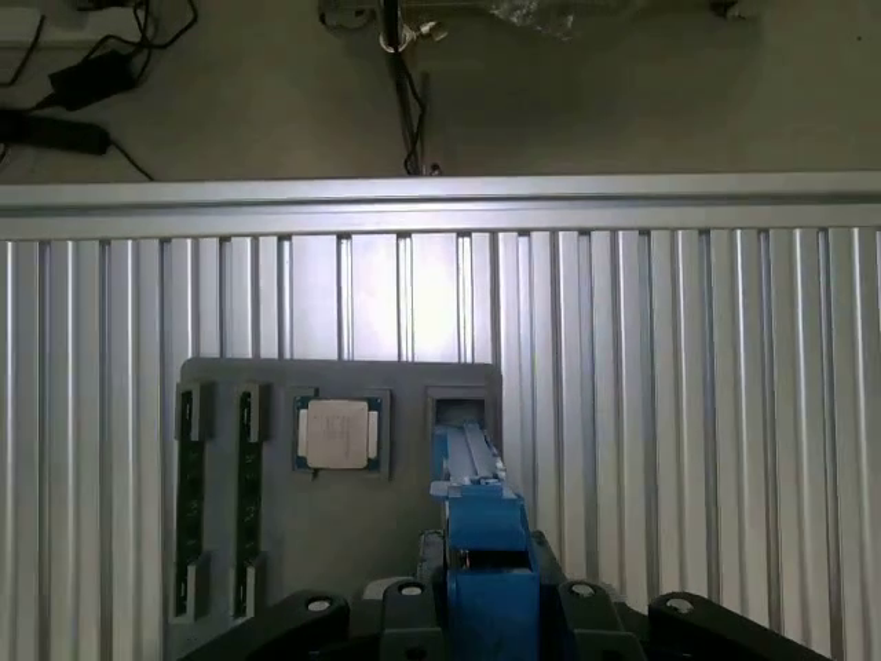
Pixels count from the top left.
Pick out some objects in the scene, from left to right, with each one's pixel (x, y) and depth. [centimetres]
black power adapter: [22, 132]; 118.9 cm
black power adapter: [92, 80]; 118.2 cm
gray plastic board: [339, 533]; 34.2 cm

